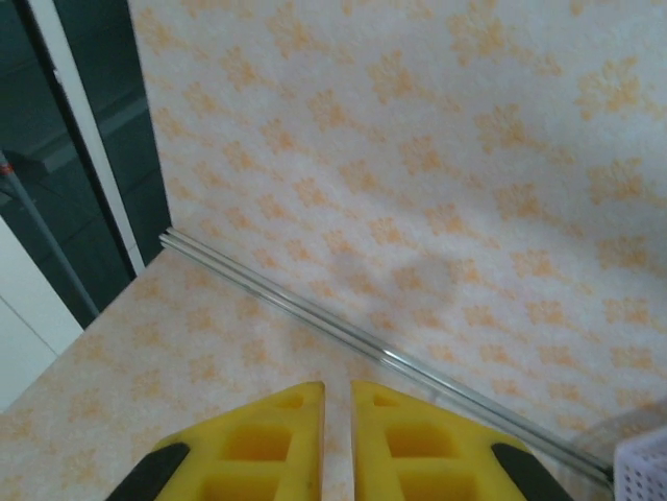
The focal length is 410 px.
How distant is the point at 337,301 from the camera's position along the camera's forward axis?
767mm

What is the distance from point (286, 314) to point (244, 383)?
0.154 metres

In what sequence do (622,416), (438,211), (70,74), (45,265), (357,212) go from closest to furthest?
(438,211)
(357,212)
(622,416)
(70,74)
(45,265)

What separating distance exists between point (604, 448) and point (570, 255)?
18.01 inches

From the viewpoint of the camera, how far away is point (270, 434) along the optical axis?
0.231ft

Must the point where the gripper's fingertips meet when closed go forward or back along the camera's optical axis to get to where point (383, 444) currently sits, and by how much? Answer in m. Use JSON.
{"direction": "back", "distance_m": 0.028}

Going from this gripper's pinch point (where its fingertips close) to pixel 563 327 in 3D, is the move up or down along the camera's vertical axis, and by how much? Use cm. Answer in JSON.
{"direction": "down", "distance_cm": 7.5}

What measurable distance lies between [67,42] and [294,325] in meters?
1.736

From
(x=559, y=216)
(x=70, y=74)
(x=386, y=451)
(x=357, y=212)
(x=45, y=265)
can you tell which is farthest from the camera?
(x=45, y=265)

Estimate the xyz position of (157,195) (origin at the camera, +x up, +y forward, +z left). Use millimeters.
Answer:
(378, 2990, 1325)

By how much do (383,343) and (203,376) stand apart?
1.097 feet

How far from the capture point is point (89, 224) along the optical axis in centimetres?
275.0

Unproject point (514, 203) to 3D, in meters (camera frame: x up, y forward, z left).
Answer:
(0.050, 0.458, -0.199)

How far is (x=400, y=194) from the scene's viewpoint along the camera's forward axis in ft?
1.720

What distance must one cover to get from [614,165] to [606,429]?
50.9 cm

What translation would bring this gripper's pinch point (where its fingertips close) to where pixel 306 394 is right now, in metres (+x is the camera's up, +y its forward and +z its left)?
(0.005, -0.011, 0.007)

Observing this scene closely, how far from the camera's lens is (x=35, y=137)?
2227mm

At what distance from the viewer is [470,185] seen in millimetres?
468

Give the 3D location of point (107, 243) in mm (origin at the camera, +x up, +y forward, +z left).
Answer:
(24, 2891, 1642)

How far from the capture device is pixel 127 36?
2603 mm

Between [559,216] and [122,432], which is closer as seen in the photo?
[559,216]

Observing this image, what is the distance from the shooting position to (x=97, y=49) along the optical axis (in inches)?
97.45

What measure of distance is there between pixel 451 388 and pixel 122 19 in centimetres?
293.1

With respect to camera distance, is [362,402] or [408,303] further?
[408,303]

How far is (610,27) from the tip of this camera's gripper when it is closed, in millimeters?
369

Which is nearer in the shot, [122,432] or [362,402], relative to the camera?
[362,402]

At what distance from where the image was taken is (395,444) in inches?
2.80
